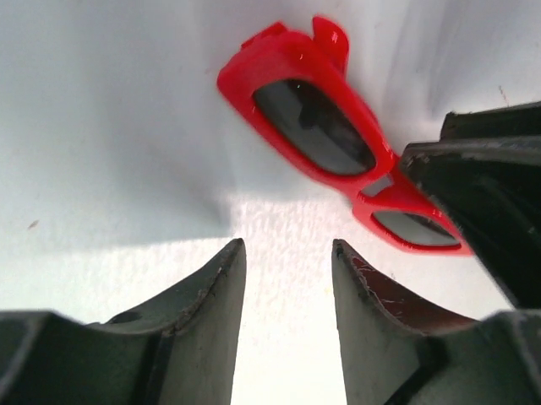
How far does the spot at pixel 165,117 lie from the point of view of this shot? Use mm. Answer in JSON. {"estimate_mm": 127}
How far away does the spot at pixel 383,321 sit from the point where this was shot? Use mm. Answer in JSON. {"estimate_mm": 67}
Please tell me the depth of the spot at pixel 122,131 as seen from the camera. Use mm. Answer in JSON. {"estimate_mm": 125}
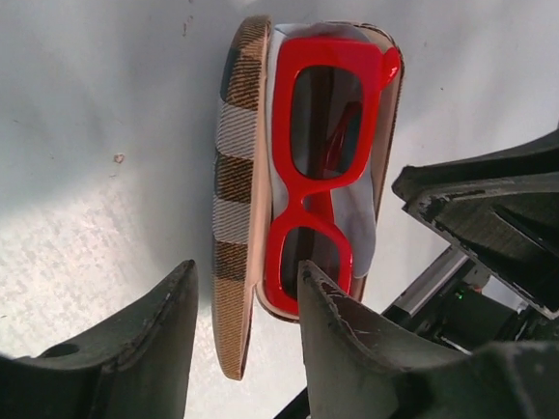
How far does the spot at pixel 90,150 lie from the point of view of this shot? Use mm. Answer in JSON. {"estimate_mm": 151}
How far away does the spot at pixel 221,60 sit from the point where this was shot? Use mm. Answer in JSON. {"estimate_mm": 177}
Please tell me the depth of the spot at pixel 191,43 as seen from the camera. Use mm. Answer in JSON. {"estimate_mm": 165}
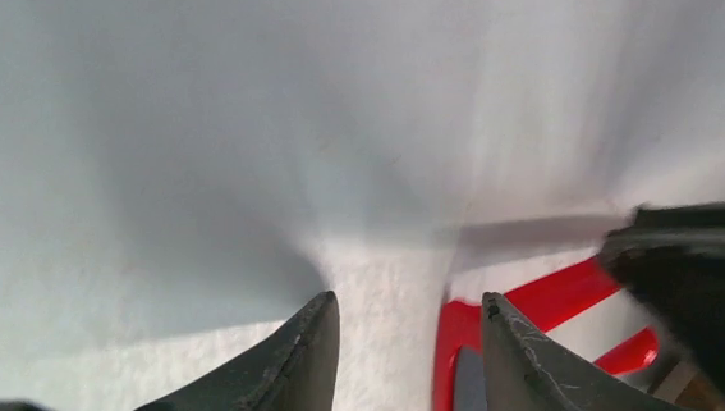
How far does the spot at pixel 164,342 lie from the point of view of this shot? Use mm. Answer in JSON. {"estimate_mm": 139}
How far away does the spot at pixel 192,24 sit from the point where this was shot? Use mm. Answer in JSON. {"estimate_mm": 115}
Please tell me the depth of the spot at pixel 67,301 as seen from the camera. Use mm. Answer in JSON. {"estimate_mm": 127}
